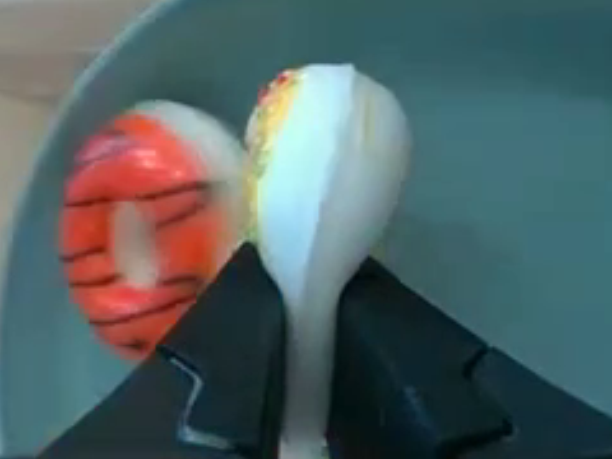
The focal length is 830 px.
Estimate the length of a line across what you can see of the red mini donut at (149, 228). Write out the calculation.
Real size ≈ 4.3 cm
Opposite edges: (75, 299), (219, 126)
Size in the image = √((219 − 75)² + (299 − 126)²) = 225 px
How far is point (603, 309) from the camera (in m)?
0.123
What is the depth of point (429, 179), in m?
0.136
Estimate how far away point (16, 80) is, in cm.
20.0
